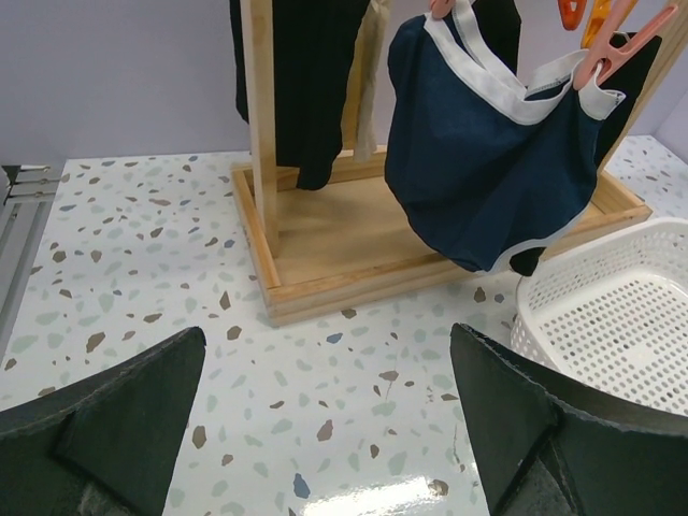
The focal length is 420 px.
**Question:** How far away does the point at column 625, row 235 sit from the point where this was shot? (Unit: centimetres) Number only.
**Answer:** 51.1

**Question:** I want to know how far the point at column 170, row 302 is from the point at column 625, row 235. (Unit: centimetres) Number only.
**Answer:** 54.9

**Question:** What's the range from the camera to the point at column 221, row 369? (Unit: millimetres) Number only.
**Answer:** 426

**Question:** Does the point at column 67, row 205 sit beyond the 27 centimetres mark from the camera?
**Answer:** yes

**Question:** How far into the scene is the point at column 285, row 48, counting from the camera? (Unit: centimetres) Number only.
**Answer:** 40.4

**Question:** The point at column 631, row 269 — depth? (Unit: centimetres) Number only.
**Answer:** 57.4

